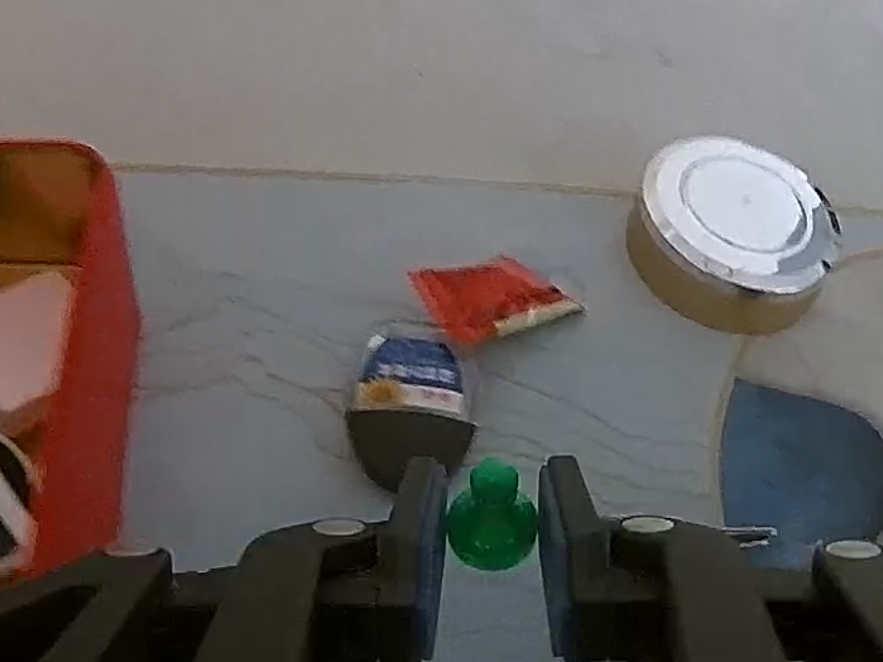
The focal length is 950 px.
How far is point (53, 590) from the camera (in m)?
0.086
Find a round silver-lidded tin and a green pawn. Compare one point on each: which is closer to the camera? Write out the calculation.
Round silver-lidded tin: pixel (726, 231), depth ≈ 31.8 cm
Green pawn: pixel (488, 522), depth ≈ 13.9 cm
Comparison: 13.9 < 31.8
Answer: green pawn
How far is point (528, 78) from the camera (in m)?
0.398
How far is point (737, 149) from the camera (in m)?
0.349
